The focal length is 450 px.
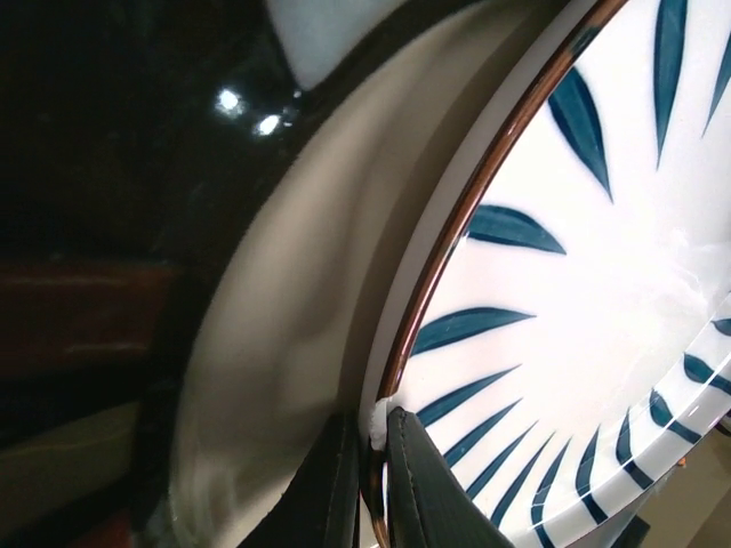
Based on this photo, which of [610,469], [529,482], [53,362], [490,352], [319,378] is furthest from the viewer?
[610,469]

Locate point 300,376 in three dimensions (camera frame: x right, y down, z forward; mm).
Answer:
(-12, 17, 75)

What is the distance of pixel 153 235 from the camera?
4.3 centimetres

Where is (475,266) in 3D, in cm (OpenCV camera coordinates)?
(2.1, -0.2, 8.8)

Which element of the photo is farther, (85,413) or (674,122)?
(674,122)

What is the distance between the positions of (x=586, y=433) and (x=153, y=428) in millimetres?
156

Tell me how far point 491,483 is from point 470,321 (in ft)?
0.243

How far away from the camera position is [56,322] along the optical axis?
0.039 m

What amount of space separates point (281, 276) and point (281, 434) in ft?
0.110

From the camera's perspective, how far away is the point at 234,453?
73mm

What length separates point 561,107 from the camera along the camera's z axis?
78mm

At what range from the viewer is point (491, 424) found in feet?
0.410

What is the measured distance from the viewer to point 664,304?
0.143m

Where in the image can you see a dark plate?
[114,171]

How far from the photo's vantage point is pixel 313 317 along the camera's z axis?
71 mm

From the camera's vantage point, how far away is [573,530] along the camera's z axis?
17.6 cm

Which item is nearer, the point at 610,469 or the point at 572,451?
the point at 572,451
